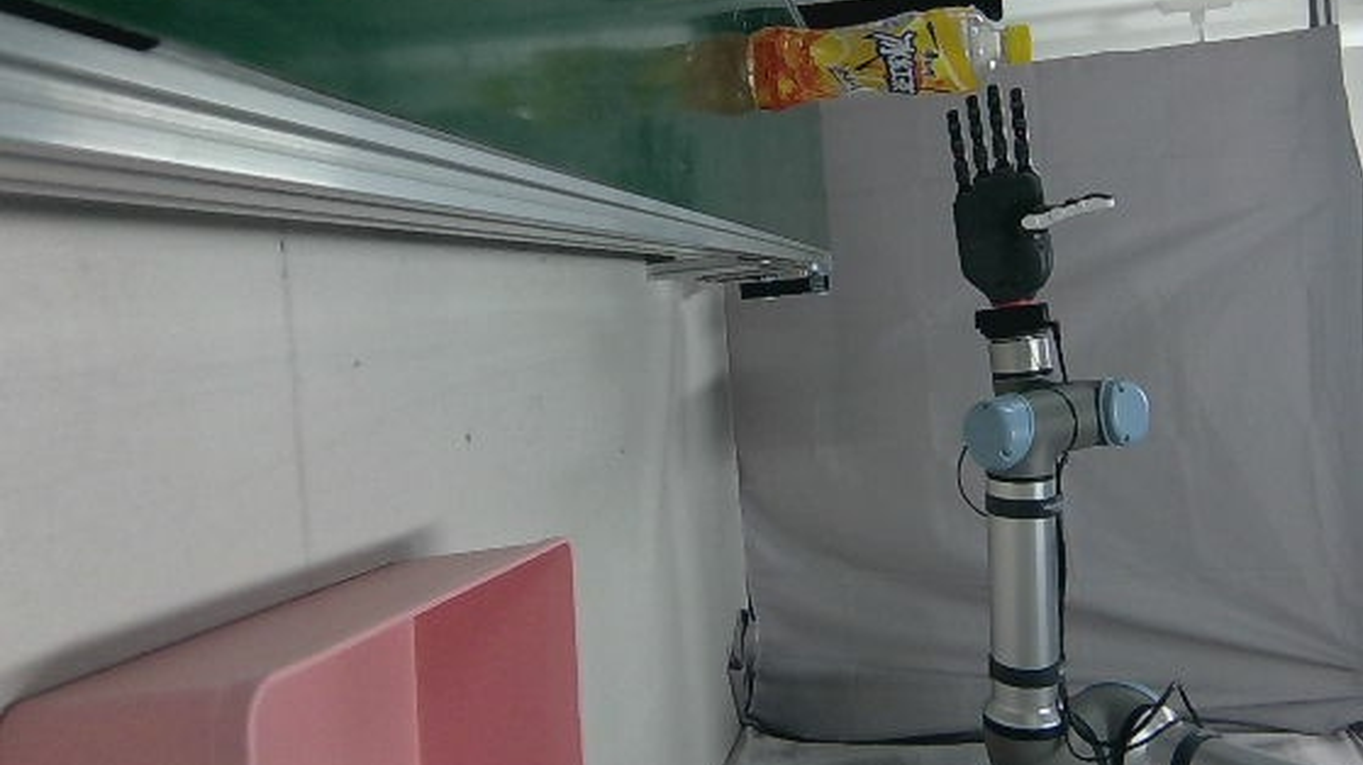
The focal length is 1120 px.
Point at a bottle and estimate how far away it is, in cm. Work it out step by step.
Pixel: (944, 49)
Opposite edges: (885, 20), (892, 93)
Size in the image = sqrt((892 - 885)^2 + (93 - 20)^2) = 73 px
Physical size ≈ 6.3 cm
Depth = focal length * physical size / size in the image = 1120 * 6.3 / 73 = 96.7 cm
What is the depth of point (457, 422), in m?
0.77
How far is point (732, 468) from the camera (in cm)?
171.6
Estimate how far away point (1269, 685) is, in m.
1.63
